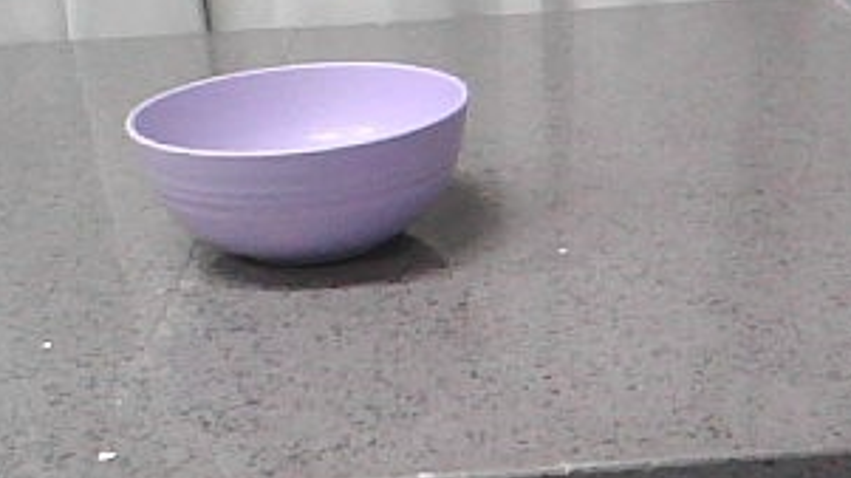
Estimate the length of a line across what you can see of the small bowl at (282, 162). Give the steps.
Real size ≈ 11.3 cm
Endpoints: (145, 162), (453, 162)
Apparent size = 453 - 145 = 308 px
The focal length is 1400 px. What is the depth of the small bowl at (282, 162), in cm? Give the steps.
Distance from the camera = focal length * real size / apparent size = 1400 * 11.3 / 308 = 51.4 cm
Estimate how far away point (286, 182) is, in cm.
49.5
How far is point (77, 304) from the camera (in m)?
0.52
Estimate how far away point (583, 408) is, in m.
0.42
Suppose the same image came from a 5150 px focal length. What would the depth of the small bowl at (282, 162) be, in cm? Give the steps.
Distance from the camera = focal length * real size / apparent size = 5150 * 11.3 / 308 = 188.9 cm
